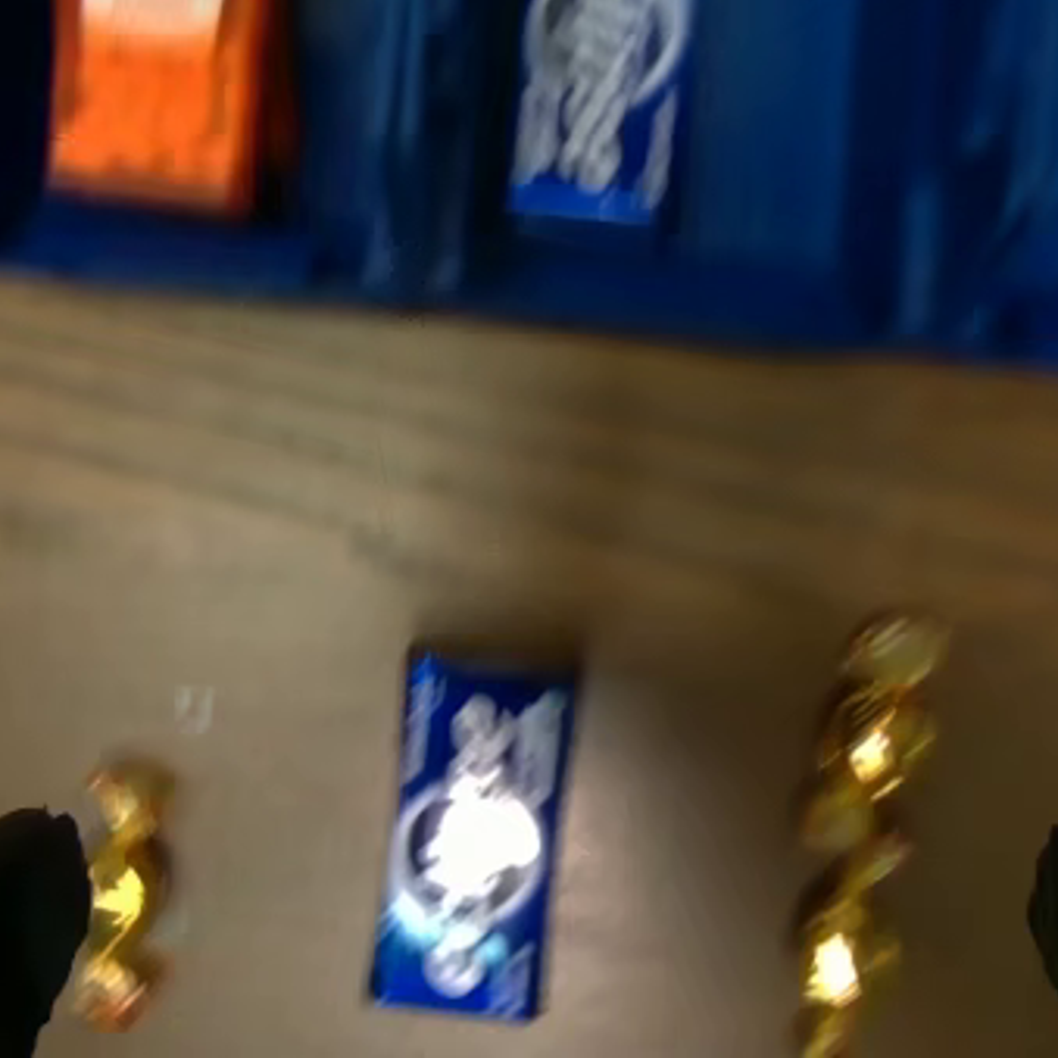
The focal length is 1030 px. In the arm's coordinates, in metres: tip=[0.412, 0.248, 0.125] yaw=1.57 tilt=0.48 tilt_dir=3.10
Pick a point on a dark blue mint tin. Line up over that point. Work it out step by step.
Dark blue mint tin: at (488, 713)
Spot straight below the gripper: (561, 632)
Offset right in the image ≈ -0.015 m
Offset up in the image ≈ -0.013 m
Image right, in the arm's axes = (cos(yaw), sin(yaw)) = (cos(1.57), sin(1.57)) = (0.001, 1.000)
Image up, in the arm's axes = (-sin(yaw), cos(yaw)) = (-1.000, 0.001)
Move = offset right · image right + offset up · image up = -0.015 · (0.001, 1.000) + (-0.013) · (-1.000, 0.001) = (0.013, -0.015) m
Target = tip + move = (0.412, 0.248) + (0.013, -0.015) = (0.425, 0.233) m
Length of the move = √(0.013² + (-0.015)²) = 0.01985 m
Already lined up (within 0.02 m)? 0.01985 < 0.02, so yes
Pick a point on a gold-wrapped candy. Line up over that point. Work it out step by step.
Gold-wrapped candy: at (120, 969)
Spot straight below the gripper: (561, 632)
Offset right in the image ≈ -0.097 m
Offset up in the image ≈ -0.078 m
Image right, in the arm's axes = (cos(yaw), sin(yaw)) = (cos(1.57), sin(1.57)) = (0.001, 1.000)
Image up, in the arm's axes = (-sin(yaw), cos(yaw)) = (-1.000, 0.001)
Move = offset right · image right + offset up · image up = -0.097 · (0.001, 1.000) + (-0.078) · (-1.000, 0.001) = (0.078, -0.097) m
Target = tip + move = (0.412, 0.248) + (0.078, -0.097) = (0.490, 0.151) m
Length of the move = √(0.078² + (-0.097)²) = 0.124 m
Already lined up (within 0.02 m)? 0.124 ≥ 0.02, so no
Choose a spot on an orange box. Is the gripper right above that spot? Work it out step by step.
Orange box: at (176, 88)
Spot straight below the gripper: (561, 632)
Offset right in the image ≈ -0.072 m
Offset up in the image ≈ 0.103 m
Image right, in the arm's axes = (cos(yaw), sin(yaw)) = (cos(1.57), sin(1.57)) = (0.001, 1.000)
Image up, in the arm's axes = (-sin(yaw), cos(yaw)) = (-1.000, 0.001)
Move = offset right · image right + offset up · image up = -0.072 · (0.001, 1.000) + 0.103 · (-1.000, 0.001) = (-0.103, -0.072) m
Target = tip + move = (0.412, 0.248) + (-0.103, -0.072) = (0.309, 0.176) m
Length of the move = √((-0.103)² + (-0.072)²) = 0.126 m
Lined up (within 0.02 m)? 0.126 ≥ 0.02, so no
